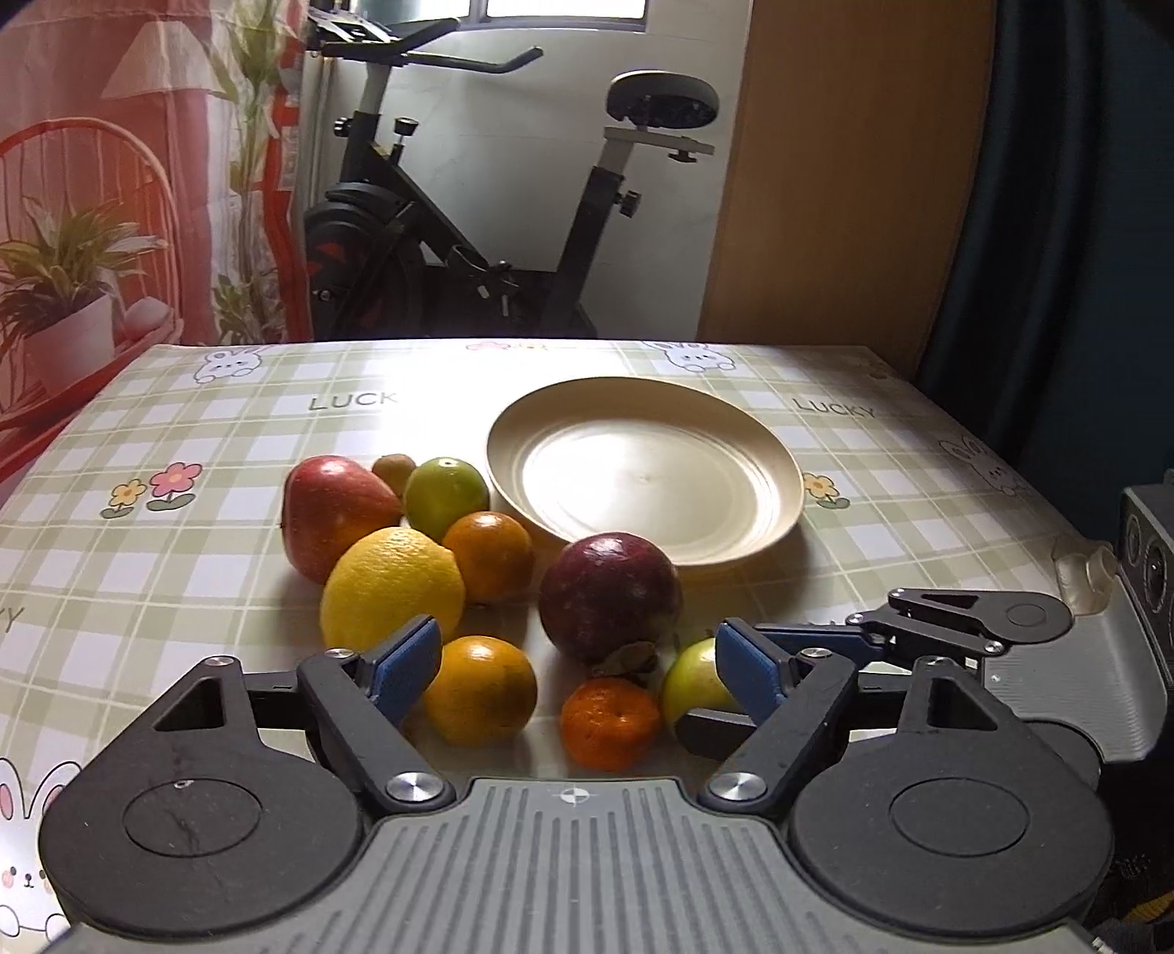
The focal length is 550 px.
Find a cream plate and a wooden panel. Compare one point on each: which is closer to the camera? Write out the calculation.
Cream plate: at (764, 507), depth ~ 32.2 cm
Wooden panel: at (844, 184), depth ~ 53.8 cm
Compare the depths: 32.2 < 53.8
Answer: cream plate
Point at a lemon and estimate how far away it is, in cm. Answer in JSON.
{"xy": [393, 588], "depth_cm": 19.5}
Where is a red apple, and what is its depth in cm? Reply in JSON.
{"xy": [334, 514], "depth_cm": 22.3}
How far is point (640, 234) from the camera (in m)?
1.272
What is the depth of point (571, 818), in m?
0.056
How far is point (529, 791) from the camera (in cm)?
6.0
